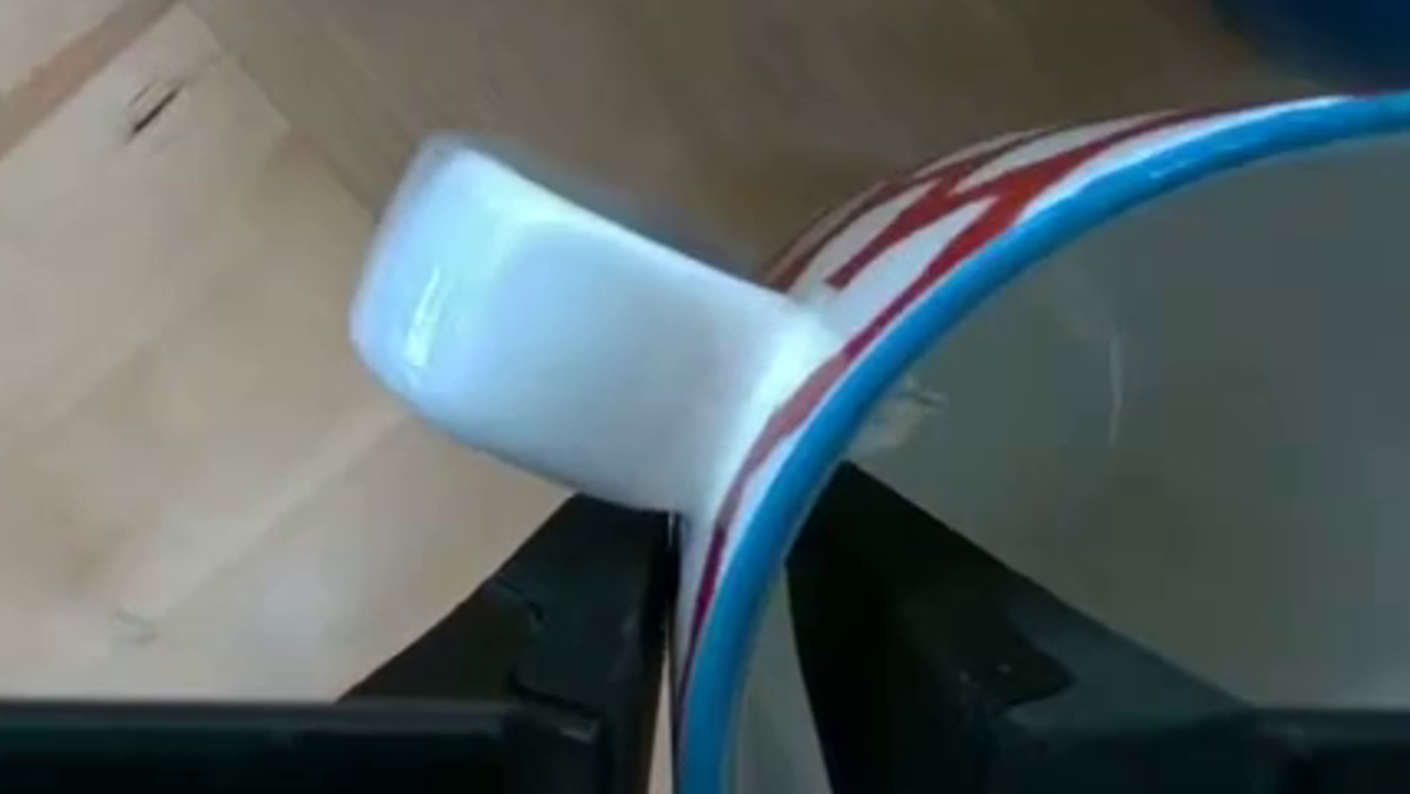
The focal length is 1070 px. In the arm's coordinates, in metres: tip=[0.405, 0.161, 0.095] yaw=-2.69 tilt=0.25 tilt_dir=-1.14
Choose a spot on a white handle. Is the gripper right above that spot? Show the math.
White handle: pixel (594, 360)
Where the gripper would land: (694, 355)
Error right in the picture ≈ -0.014 m
Error up in the picture ≈ 0.017 m
Picture right, in the arm's axes = (cos(yaw), sin(yaw)) = (cos(-2.69), sin(-2.69)) = (-0.900, -0.436)
Picture up, in the arm's axes = (-sin(yaw), cos(yaw)) = (0.436, -0.900)
Move = error right · picture right + error up · picture up = -0.014 · (-0.900, -0.436) + 0.017 · (0.436, -0.900) = (0.020, -0.009) m
Goal = tip + move = (0.405, 0.161) + (0.020, -0.009) = (0.425, 0.152) m
Length of the move = √(0.020² + (-0.009)²) = 0.022 m
Lined up (within 0.02 m)? 0.022 ≥ 0.02, so no
